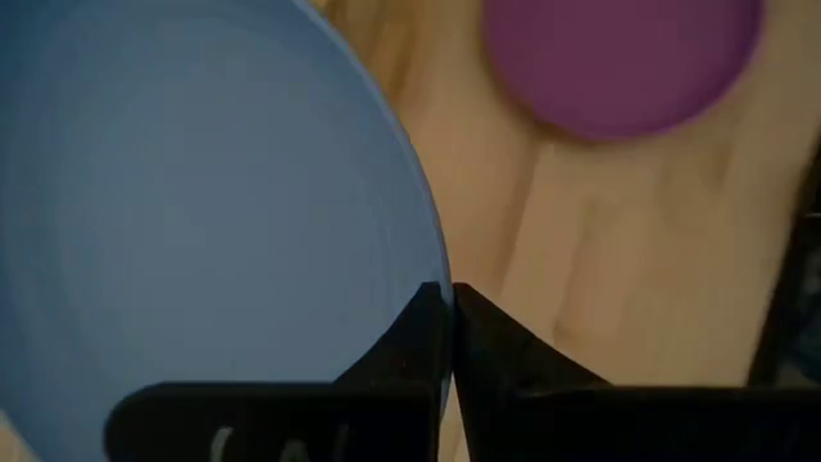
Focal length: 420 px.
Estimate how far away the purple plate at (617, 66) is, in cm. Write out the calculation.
Physical span ≈ 17.3 cm
Edges: (495, 69), (742, 69)
Apparent span = 742 − 495 = 247 px
Depth = focal length × physical span ÷ apparent span = 420 × 17.3 ÷ 247 = 29.4 cm
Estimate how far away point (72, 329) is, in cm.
16.3
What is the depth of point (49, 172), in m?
0.152
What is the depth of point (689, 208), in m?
0.318
